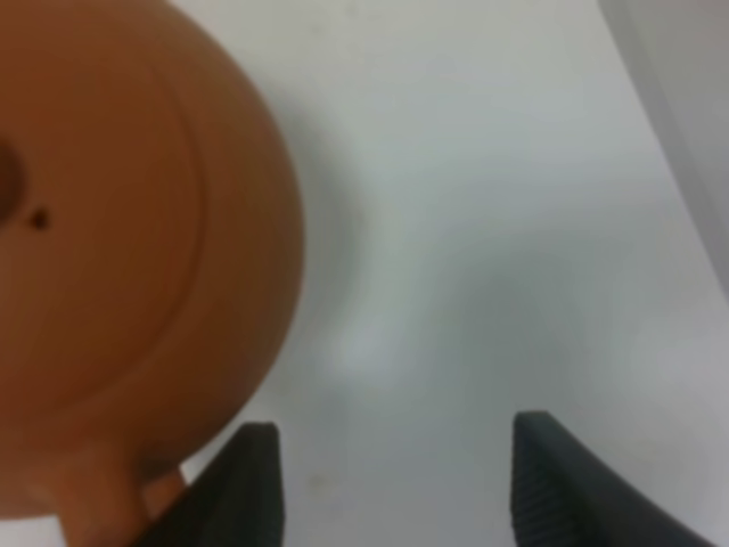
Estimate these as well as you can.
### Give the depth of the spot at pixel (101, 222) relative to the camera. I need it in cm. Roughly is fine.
It's about 10 cm away.

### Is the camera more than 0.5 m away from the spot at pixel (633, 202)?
nope

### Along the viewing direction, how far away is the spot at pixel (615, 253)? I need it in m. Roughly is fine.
About 0.23 m.

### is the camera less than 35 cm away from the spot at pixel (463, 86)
yep

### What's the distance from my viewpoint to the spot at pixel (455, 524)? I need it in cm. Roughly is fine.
Close to 20 cm.

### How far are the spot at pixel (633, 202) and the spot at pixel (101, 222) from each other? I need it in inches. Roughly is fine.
Just about 7 in.

